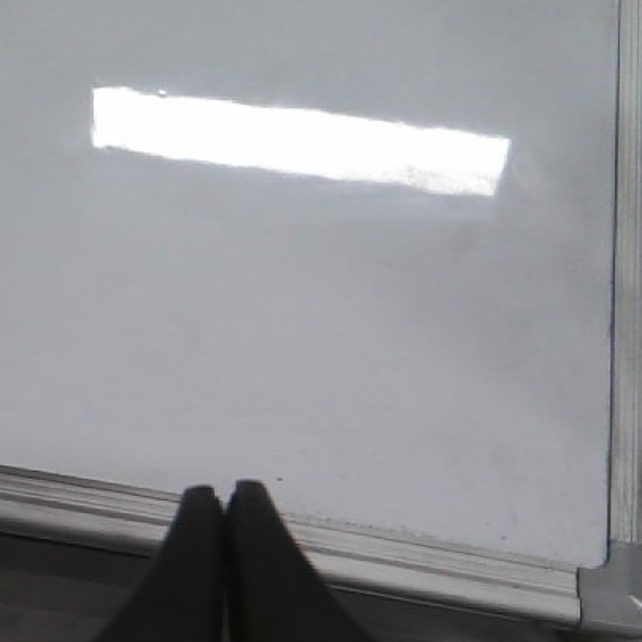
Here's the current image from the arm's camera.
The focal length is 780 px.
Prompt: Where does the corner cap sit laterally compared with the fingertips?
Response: 135mm to the right.

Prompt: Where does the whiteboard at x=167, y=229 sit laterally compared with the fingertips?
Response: 20mm to the left.

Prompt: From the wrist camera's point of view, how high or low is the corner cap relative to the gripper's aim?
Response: 105mm down.

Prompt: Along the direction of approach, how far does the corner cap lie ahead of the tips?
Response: 116mm.

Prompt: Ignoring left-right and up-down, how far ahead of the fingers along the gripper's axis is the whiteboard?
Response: 197mm.

